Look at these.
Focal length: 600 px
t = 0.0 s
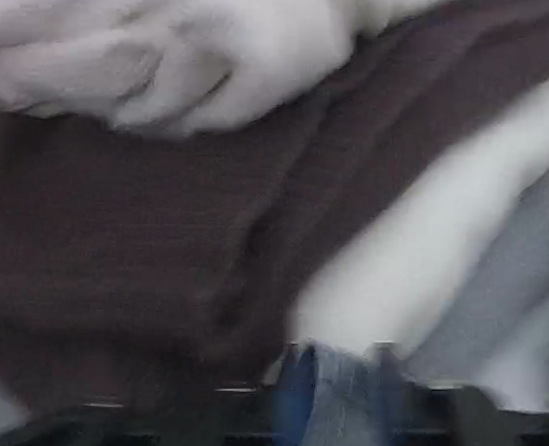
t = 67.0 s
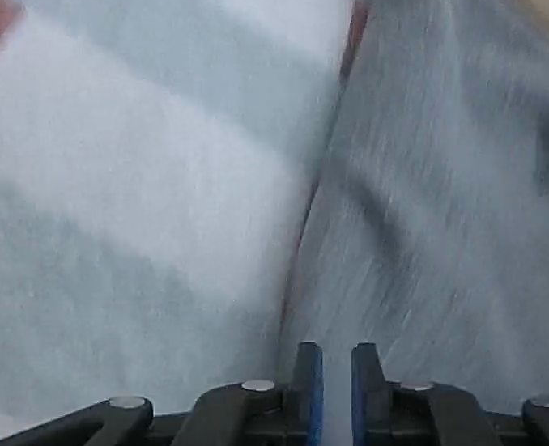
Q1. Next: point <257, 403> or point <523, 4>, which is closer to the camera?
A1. Point <257, 403>

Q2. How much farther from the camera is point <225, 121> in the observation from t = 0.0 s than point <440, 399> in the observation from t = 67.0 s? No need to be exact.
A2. 86 mm

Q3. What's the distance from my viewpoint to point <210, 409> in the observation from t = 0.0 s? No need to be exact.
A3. Around 96 mm

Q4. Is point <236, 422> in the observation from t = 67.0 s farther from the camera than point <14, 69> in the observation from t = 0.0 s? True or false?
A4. False

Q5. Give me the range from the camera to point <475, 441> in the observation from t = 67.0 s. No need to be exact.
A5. Around 84 mm

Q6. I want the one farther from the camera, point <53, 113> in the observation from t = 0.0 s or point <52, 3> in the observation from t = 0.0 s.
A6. Point <53, 113> in the observation from t = 0.0 s

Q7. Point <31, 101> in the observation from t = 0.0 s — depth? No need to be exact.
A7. Around 211 mm

